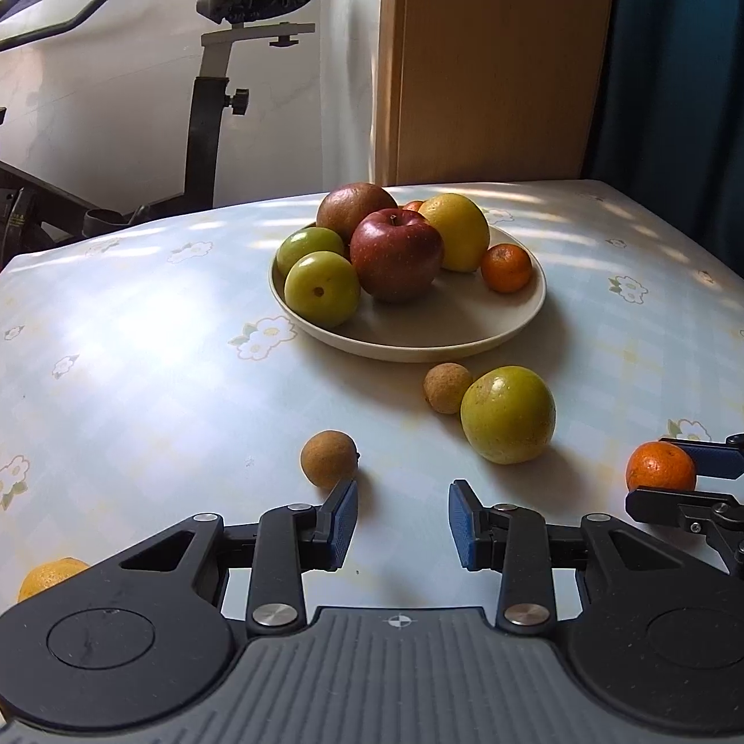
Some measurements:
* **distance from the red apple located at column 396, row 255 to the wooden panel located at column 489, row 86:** 15.0 in
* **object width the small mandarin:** 1.5 in
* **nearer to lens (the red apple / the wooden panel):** the red apple
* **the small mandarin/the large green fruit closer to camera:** the large green fruit
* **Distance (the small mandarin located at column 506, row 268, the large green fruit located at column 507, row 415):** 5.8 in
